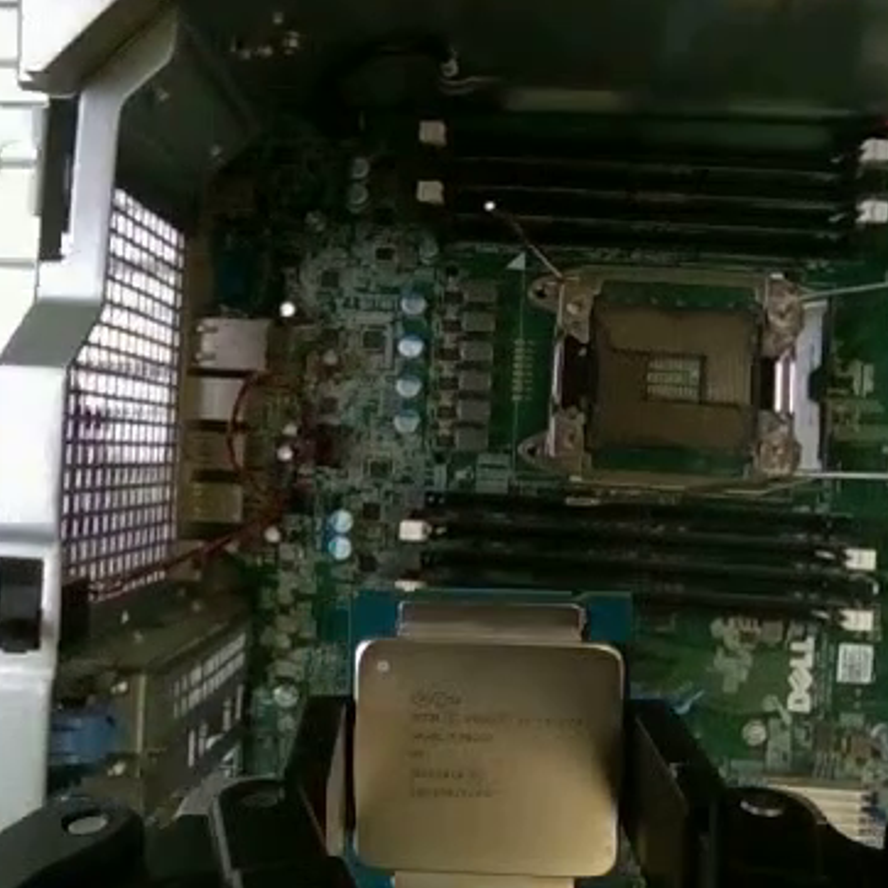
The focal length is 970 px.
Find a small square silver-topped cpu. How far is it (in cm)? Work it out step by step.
Location: (489, 744)
Opposite edges: (355, 751), (620, 763)
Size in the image = sqrt((620 - 355)^2 + (763 - 751)^2) = 265 px
Real size ≈ 3.7 cm
Depth = focal length * real size / size in the image = 970 * 3.7 / 265 = 13.5 cm
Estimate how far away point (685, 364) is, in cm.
33.7
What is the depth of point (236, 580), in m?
0.349
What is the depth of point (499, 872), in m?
0.135
